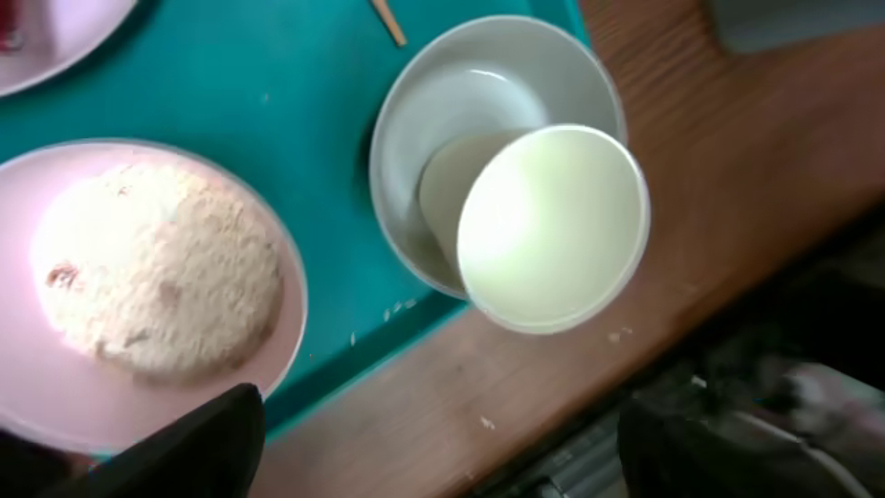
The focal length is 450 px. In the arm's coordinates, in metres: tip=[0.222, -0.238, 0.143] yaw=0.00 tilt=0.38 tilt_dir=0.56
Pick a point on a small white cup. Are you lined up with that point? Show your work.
Small white cup: at (555, 227)
Going straight down, the gripper lands at: (349, 246)
Gap right in the picture ~ 0.065 m
Gap up in the picture ~ 0.024 m
Picture right, in the arm's axes = (cos(yaw), sin(yaw)) = (cos(0.00), sin(0.00)) = (1.000, 0.000)
Picture up, in the arm's axes = (-sin(yaw), cos(yaw)) = (0.000, 1.000)
Move = gap right * picture right + gap up * picture up = 0.065 * (1.000, 0.000) + 0.024 * (0.000, 1.000) = (0.065, 0.024) m
New position = tip + move = (0.222, -0.238) + (0.065, 0.024) = (0.287, -0.214) m
Distance to move = sqrt(0.065**2 + 0.024**2) = 0.069 m
Lined up (within 0.02 m)? 0.069 >= 0.02, so no
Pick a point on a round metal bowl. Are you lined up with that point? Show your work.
Round metal bowl: at (414, 125)
Going straight down, the gripper lands at: (349, 246)
Gap right in the picture ~ 0.029 m
Gap up in the picture ~ 0.060 m
Picture right, in the arm's axes = (cos(yaw), sin(yaw)) = (cos(0.00), sin(0.00)) = (1.000, 0.000)
Picture up, in the arm's axes = (-sin(yaw), cos(yaw)) = (0.000, 1.000)
Move = gap right * picture right + gap up * picture up = 0.029 * (1.000, 0.000) + 0.060 * (0.000, 1.000) = (0.029, 0.060) m
New position = tip + move = (0.222, -0.238) + (0.029, 0.060) = (0.251, -0.178) m
Distance to move = sqrt(0.029**2 + 0.060**2) = 0.067 m
Lined up (within 0.02 m)? 0.067 >= 0.02, so no
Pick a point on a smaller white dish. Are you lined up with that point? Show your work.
Smaller white dish: at (58, 381)
Going straight down, the gripper lands at: (349, 246)
Gap right in the picture ~ -0.123 m
Gap up in the picture ~ -0.043 m
Picture right, in the arm's axes = (cos(yaw), sin(yaw)) = (cos(0.00), sin(0.00)) = (1.000, 0.000)
Picture up, in the arm's axes = (-sin(yaw), cos(yaw)) = (0.000, 1.000)
Move = gap right * picture right + gap up * picture up = -0.123 * (1.000, 0.000) + (-0.043) * (0.000, 1.000) = (-0.123, -0.043) m
New position = tip + move = (0.222, -0.238) + (-0.123, -0.043) = (0.099, -0.281) m
Distance to move = sqrt((-0.123)**2 + (-0.043)**2) = 0.130 m
Lined up (within 0.02 m)? 0.130 >= 0.02, so no
